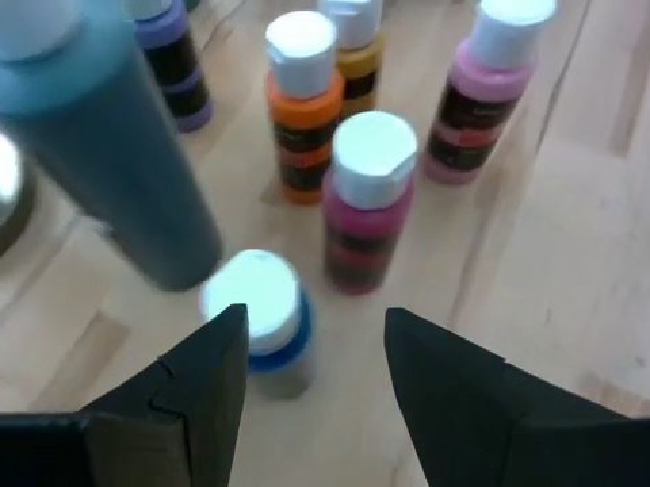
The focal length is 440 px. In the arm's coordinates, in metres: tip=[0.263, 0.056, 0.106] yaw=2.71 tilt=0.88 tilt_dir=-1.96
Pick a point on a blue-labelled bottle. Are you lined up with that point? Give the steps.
Blue-labelled bottle: at (58, 80)
Where the gripper would land, going straight down: (312, 406)
Offset right in the picture ≈ -0.064 m
Offset up in the picture ≈ 0.055 m
Picture right, in the arm's axes = (cos(yaw), sin(yaw)) = (cos(2.71), sin(2.71)) = (-0.908, 0.418)
Picture up, in the arm's axes = (-sin(yaw), cos(yaw)) = (-0.418, -0.908)
Move = offset right × picture right + offset up × picture up = -0.064 × (-0.908, 0.418) + 0.055 × (-0.418, -0.908) = (0.035, -0.077) m
New position = tip + move = (0.263, 0.056) + (0.035, -0.077) = (0.298, -0.021) m
Length of the move = √(0.035² + (-0.077)²) = 0.085 m
Lined up (within 0.02 m)? 0.085 ≥ 0.02, so no
